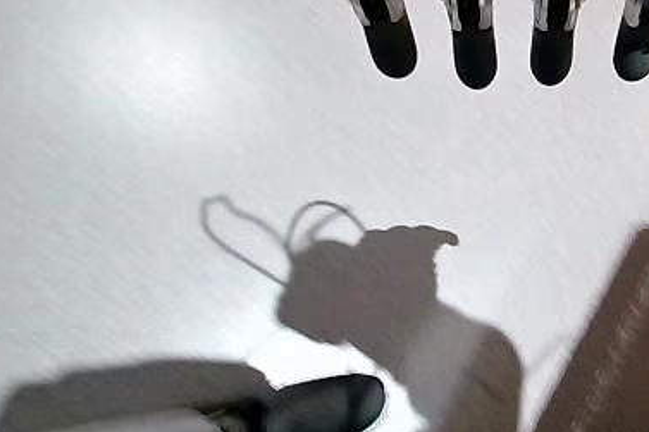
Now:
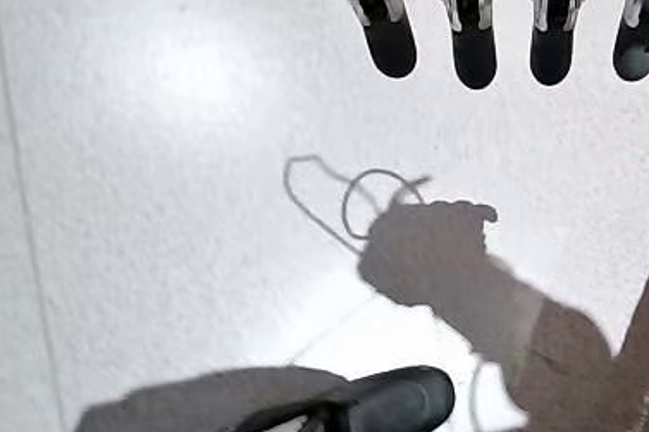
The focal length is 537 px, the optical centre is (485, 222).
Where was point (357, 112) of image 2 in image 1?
[327, 123]
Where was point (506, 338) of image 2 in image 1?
[444, 364]
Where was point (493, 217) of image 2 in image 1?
[453, 241]
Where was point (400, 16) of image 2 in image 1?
on the gripper
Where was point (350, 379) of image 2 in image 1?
[278, 387]
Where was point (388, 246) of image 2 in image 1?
[340, 256]
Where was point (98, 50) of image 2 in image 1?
[78, 30]
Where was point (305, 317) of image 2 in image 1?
[246, 317]
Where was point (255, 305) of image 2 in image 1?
[196, 299]
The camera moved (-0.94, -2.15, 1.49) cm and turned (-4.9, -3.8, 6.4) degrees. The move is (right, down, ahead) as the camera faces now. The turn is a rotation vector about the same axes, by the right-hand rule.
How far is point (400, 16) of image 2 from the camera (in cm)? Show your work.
In image 1: it moves with the camera, so can't triangulate
Depth by eye ≈ 15.6 cm
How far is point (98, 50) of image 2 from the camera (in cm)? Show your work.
In image 1: (78, 30)
Lens distortion: small
Without the rotation = (78, 30) rotated by (4.9, 3.8, -6.4) degrees = (100, 32)
Shift in y = 32 − 50 = -18 px
Pixels from centre = 32 − 222 = -190 px
Depth = (focal length × move down − pixels from centre × move ahead) ÷ shift = (537 × (-2.15) − (-190) × 1.49) ÷ (-18) = (-1154.55 − (-283.1)) ÷ (-18) = -871.45 ÷ (-18) = 48.4 cm
